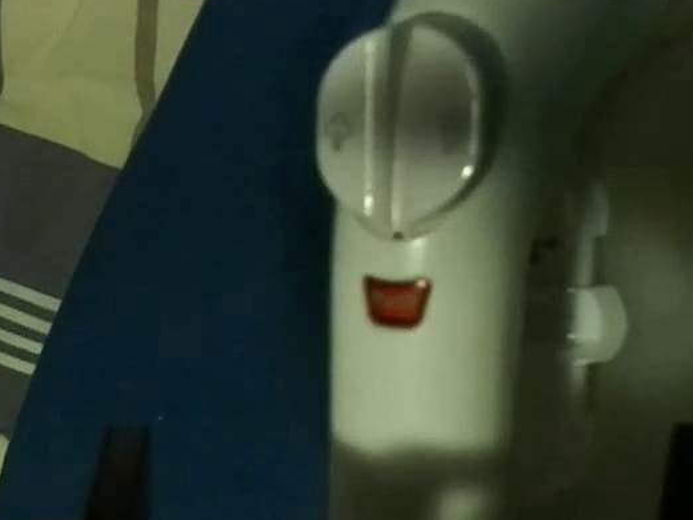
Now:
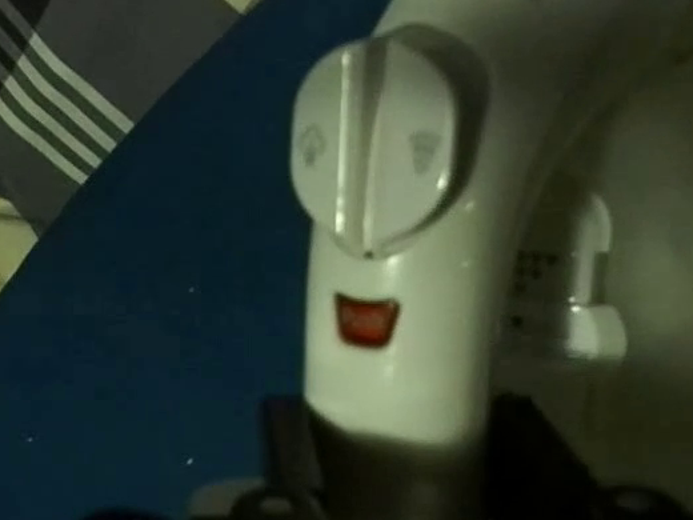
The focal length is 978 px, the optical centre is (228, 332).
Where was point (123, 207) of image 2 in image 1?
[76, 370]
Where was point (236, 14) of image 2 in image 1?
[117, 170]
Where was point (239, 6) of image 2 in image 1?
[118, 163]
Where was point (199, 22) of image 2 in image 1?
[89, 190]
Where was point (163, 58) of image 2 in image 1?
[70, 234]
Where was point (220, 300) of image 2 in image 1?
[188, 418]
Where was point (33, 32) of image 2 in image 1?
out of view
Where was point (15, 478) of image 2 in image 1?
out of view
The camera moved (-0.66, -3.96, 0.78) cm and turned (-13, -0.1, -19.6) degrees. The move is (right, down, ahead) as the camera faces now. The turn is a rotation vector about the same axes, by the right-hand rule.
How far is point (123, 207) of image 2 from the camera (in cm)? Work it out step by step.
In image 1: (76, 370)
Lens distortion: small
Without the rotation = (76, 370) rotated by (13, 0.1, 19.6) degrees = (109, 96)
Shift in y = 96 - 207 = -111 px
Pixels from centre = 96 - 332 = -236 px
Depth = (focal length · move down - pixels from centre · move ahead) / shift = (978 · (-3.96) - (-236) · 0.78) / (-111) = (-3872.88 - (-184.08)) / (-111) = -3688.8 / (-111) = 33.2 cm
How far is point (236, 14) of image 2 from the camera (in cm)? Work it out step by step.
In image 1: (117, 170)
Lens distortion: small
Without the rotation = (117, 170) rotated by (13, 0.1, 19.6) degrees = (216, -97)
Shift in y = -97 - 14 = -111 px
Pixels from centre = -97 - 332 = -429 px
Depth = (focal length · move down - pixels from centre · move ahead) / shift = (978 · (-3.96) - (-429) · 0.78) / (-111) = (-3872.88 - (-334.62)) / (-111) = -3538.26 / (-111) = 31.9 cm
